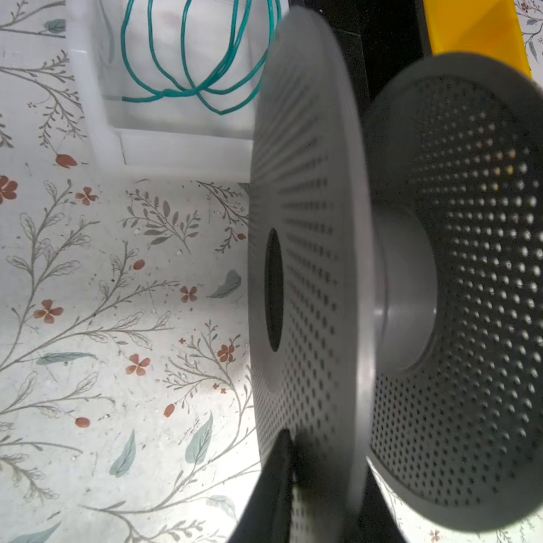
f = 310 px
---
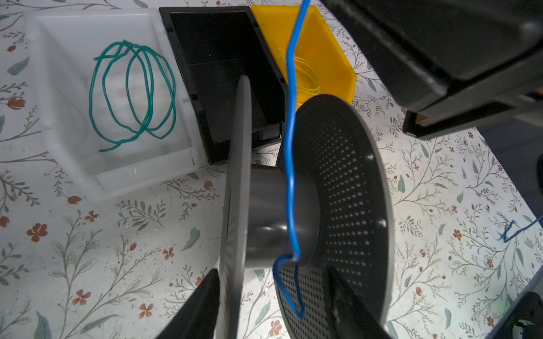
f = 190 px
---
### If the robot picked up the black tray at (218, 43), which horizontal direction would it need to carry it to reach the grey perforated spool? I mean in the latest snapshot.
Right.

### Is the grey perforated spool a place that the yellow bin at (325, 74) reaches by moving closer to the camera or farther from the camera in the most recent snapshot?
Closer.

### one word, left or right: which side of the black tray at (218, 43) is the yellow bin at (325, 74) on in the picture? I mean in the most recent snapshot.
Right.

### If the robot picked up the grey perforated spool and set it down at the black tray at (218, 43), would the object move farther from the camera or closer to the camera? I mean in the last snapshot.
Farther.

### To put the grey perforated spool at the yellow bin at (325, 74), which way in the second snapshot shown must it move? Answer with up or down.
Up.

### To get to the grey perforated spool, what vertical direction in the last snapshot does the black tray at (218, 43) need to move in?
Down.

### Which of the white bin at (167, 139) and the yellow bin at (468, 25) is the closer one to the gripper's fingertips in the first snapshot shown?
The white bin.

